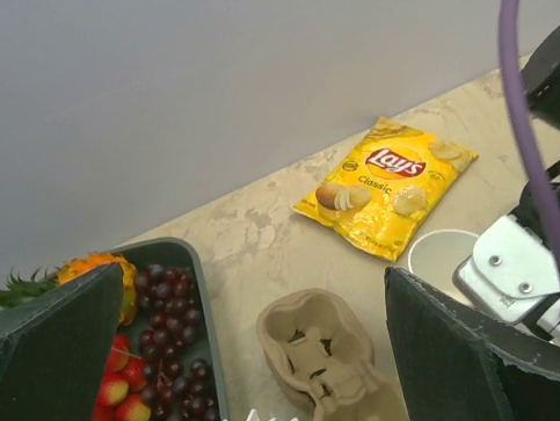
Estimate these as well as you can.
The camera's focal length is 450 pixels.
[request] Does the spot at pixel (339,95) lie beyond 52 centimeters of the camera? Return a boolean.
[reply] True
[request] How far away from the viewer does the spot at pixel (66,33) sit in centimetres?
[reply] 48.7
[request] Now find how far the spot at pixel (385,164) is from the spot at pixel (339,95). Report lengths in centimetres.
[reply] 13.0
[request] Depth reading at the spot at pixel (385,164) in centimetres?
[reply] 68.3
[request] Judge whether the spot at pixel (264,58) lies more than 30 centimeters away from the camera. Return a boolean.
[reply] True
[request] Given the spot at pixel (417,128) and the spot at pixel (135,24), return the one farther from the camera.
[reply] spot at pixel (417,128)
[request] If I'm looking through this camera, how far away is the spot at pixel (402,46) in centimetres?
[reply] 69.6
[request] What's the length of the vector from the spot at pixel (66,33) to the spot at pixel (135,24) in centimetres?
[reply] 7.4
